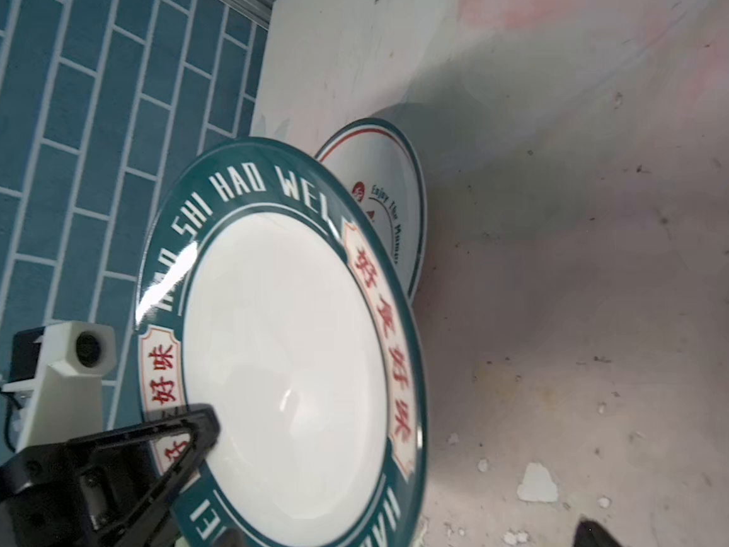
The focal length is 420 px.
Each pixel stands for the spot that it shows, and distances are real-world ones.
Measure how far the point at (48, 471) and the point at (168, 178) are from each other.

It's about 462 mm.

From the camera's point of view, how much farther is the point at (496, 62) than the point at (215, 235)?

64 mm.

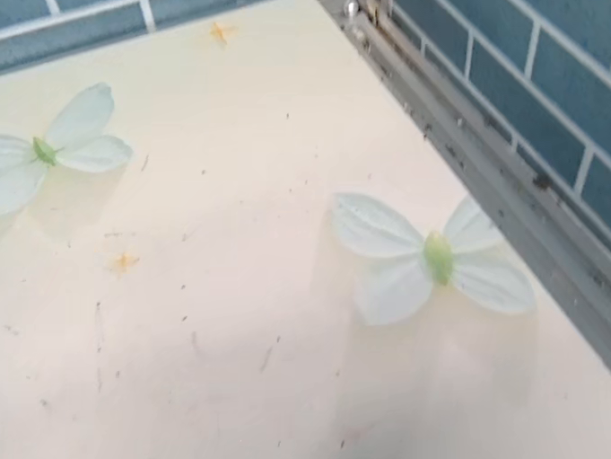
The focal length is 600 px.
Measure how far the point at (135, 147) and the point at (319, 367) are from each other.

It's about 182 mm.

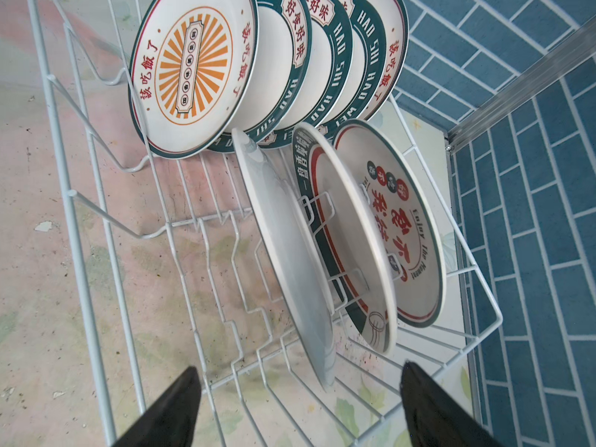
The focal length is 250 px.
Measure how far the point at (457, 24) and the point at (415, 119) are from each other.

It's about 151 mm.

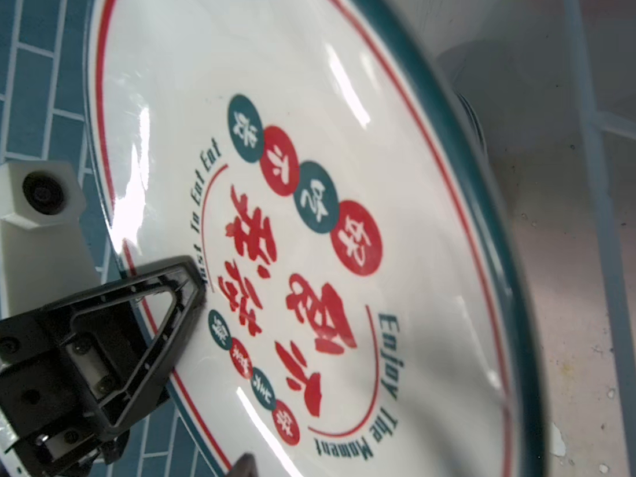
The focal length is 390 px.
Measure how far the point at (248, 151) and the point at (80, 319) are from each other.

It's about 121 mm.

